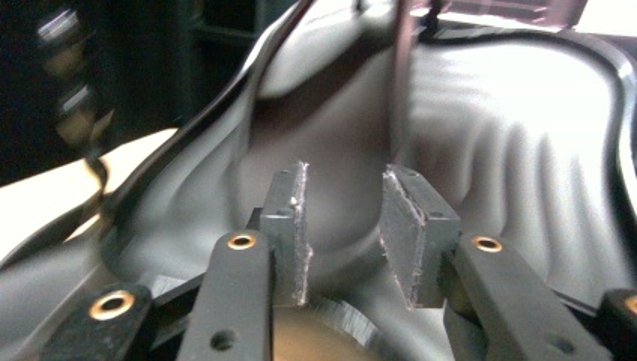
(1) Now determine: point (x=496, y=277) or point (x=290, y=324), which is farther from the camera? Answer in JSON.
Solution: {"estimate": "point (x=290, y=324)"}
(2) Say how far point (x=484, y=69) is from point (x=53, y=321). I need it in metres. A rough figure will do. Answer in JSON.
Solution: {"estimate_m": 0.35}
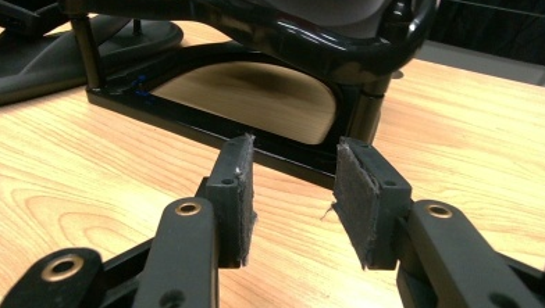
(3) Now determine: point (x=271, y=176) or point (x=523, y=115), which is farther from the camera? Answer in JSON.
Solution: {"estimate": "point (x=523, y=115)"}
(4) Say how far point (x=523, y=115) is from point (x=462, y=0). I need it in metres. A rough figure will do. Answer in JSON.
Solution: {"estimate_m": 1.45}
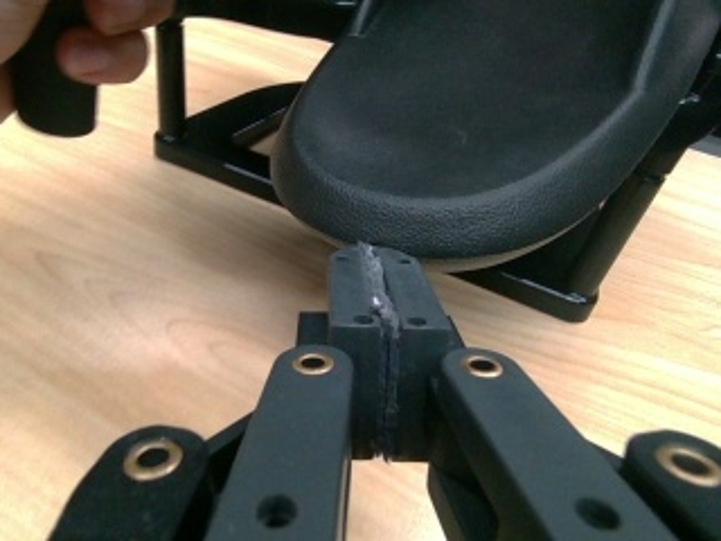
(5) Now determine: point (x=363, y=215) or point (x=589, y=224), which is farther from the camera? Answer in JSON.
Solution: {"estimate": "point (x=589, y=224)"}
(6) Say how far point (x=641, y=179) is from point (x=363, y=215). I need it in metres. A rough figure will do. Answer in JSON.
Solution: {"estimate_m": 0.13}
